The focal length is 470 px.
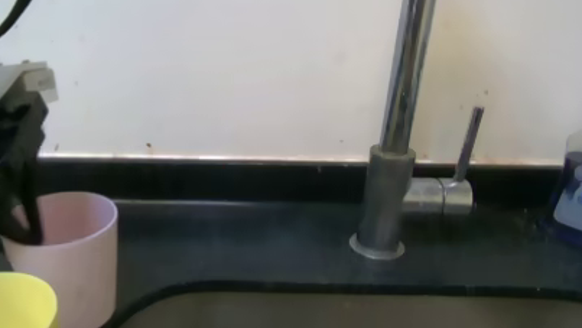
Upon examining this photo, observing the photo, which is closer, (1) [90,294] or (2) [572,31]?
(1) [90,294]

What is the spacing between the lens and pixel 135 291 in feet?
1.173

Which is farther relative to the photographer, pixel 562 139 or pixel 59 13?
pixel 562 139

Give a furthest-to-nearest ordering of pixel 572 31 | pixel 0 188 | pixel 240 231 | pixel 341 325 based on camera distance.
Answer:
pixel 572 31 → pixel 240 231 → pixel 341 325 → pixel 0 188

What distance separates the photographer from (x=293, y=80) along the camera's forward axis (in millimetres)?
500

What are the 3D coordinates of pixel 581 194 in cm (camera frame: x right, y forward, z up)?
(27.3, 48.5, -3.1)

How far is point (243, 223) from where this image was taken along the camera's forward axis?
1.533ft

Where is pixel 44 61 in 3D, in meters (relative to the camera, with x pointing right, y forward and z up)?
(-0.254, 0.467, 0.106)

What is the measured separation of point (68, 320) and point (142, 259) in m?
0.106

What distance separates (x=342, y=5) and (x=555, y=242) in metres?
0.307

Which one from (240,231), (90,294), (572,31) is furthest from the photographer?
(572,31)

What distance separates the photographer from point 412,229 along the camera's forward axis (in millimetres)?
481

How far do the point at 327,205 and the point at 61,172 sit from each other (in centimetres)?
29.0

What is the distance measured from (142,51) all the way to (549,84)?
419 millimetres

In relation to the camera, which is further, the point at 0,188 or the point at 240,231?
the point at 240,231

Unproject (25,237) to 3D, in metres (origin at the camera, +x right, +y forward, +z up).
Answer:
(-0.165, 0.273, -0.045)

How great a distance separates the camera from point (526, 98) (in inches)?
20.98

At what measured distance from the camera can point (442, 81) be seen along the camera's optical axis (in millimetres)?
517

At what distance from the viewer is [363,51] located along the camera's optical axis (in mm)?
497

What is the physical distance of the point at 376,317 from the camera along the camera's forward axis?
1.296ft

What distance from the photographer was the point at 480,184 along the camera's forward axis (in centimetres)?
54.1

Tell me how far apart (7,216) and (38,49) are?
0.905ft

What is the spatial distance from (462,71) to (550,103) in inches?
4.08
